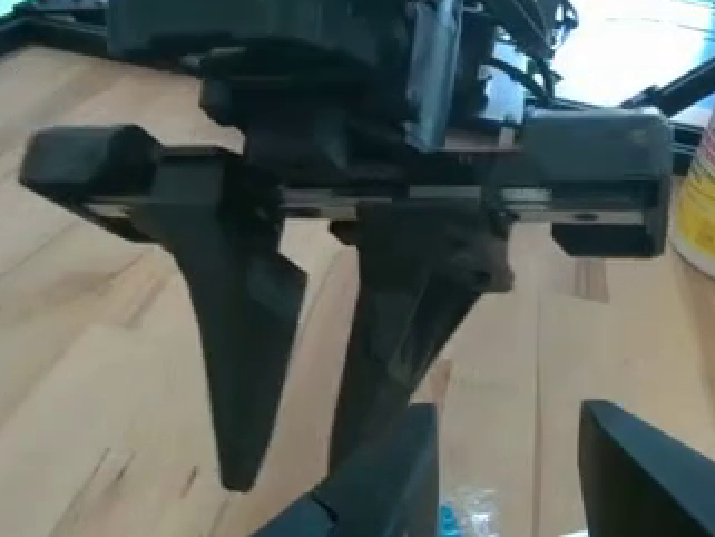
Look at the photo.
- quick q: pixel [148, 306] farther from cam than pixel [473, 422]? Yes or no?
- Yes.
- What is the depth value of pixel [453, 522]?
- About 27.8 centimetres.
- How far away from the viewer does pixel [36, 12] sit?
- About 66.3 centimetres.
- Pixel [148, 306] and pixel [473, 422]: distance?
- About 17.3 centimetres.
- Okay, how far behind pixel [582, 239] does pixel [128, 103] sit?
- About 37.1 centimetres.
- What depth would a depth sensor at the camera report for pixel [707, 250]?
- About 44.2 centimetres.
